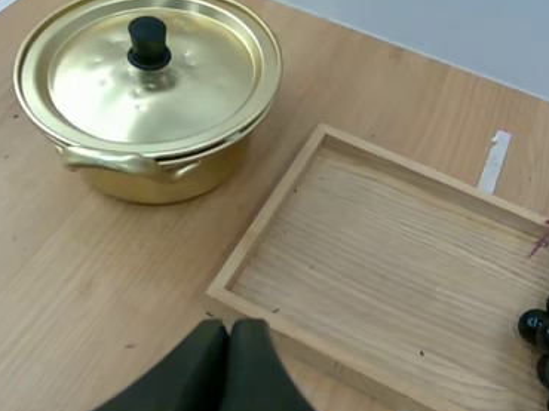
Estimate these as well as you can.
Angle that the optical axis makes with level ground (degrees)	54
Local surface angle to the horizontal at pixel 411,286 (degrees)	0
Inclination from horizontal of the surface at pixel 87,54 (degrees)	12
